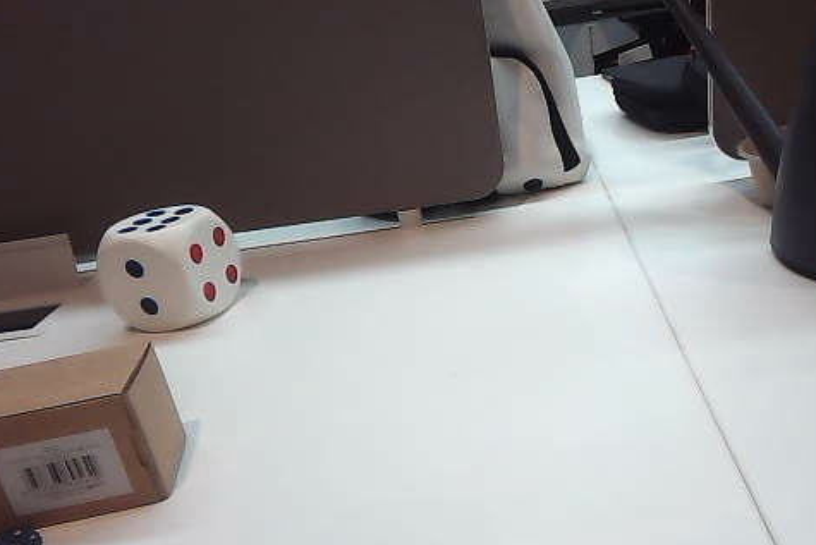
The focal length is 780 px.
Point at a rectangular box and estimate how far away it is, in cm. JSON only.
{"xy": [74, 437], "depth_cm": 39.5}
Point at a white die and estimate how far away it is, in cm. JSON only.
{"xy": [169, 260], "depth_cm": 59.8}
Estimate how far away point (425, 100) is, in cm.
72.0
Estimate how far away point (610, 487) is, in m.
0.373
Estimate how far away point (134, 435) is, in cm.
40.0
